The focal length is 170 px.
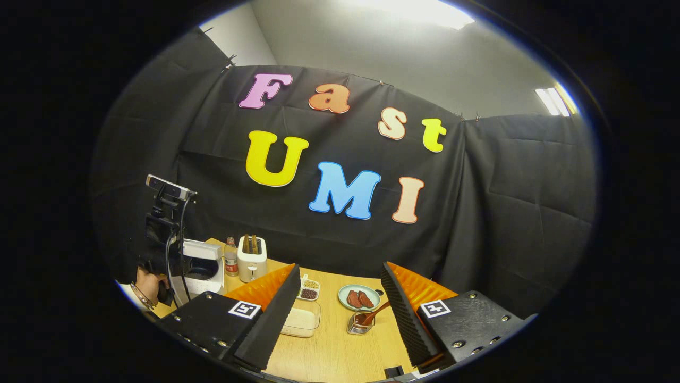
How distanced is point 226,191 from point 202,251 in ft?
1.560

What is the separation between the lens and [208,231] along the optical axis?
0.767m

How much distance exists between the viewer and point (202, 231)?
2.471 feet

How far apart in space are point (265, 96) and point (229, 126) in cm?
27.2

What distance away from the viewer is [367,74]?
0.885 metres

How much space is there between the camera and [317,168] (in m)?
0.863

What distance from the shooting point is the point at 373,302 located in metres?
0.615

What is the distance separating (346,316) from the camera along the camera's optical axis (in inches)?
20.24

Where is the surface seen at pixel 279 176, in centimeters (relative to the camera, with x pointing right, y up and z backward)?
(-31.3, 10.7, -82.1)

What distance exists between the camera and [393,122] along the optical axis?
35.66 inches

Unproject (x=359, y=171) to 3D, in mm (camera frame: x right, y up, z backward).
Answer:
(98, 142, -903)

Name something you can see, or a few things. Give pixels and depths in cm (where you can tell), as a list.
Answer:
- rice cooker (202,266)
- metal chopstick holder (359,328)
- toaster (251,258): 55.8 cm
- small bottle (230,257): 53.8 cm

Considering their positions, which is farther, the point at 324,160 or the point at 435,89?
the point at 435,89

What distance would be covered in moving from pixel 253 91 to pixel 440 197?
1.360 m

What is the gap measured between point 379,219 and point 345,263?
36.1 centimetres

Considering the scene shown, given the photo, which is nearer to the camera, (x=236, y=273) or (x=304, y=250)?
(x=236, y=273)

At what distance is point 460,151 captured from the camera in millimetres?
957

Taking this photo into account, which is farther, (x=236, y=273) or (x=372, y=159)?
(x=372, y=159)
